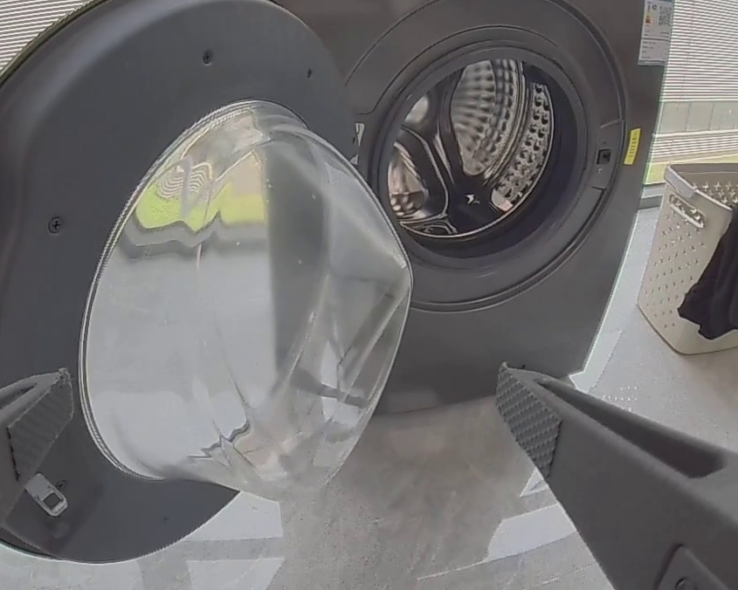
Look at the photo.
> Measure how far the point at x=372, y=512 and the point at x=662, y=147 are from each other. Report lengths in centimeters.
158.8 centimeters
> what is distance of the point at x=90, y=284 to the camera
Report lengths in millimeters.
198 millimeters
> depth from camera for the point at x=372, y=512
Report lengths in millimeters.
694 millimeters
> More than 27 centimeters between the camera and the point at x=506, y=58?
Yes
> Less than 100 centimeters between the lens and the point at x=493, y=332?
Yes
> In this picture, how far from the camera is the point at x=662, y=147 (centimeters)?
152.3 centimeters
